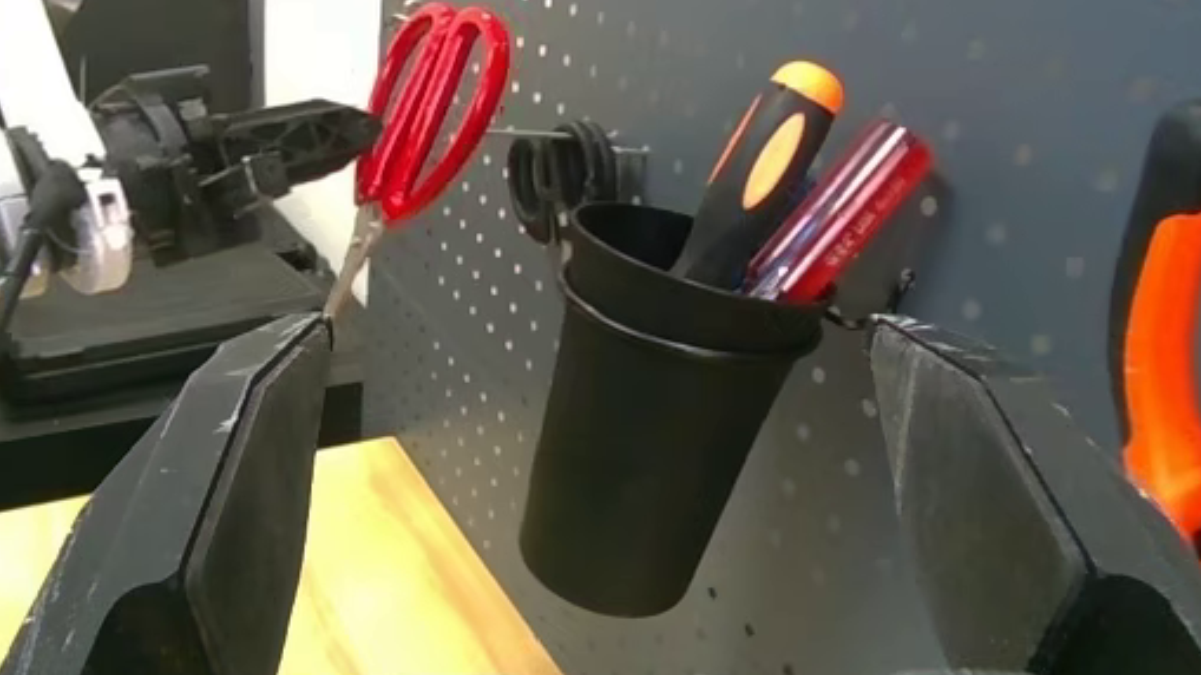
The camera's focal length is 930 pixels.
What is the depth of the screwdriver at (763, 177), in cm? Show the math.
Physical size ≈ 2.6 cm
Edge pixels: (720, 156), (798, 195)
Size in the image = √((798 - 720)² + (195 - 156)²) = 87 px
Distance = focal length · physical size / size in the image = 930 · 2.6 / 87 = 27.8 cm
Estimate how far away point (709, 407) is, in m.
0.263
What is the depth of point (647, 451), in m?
0.271
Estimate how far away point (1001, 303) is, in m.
0.268
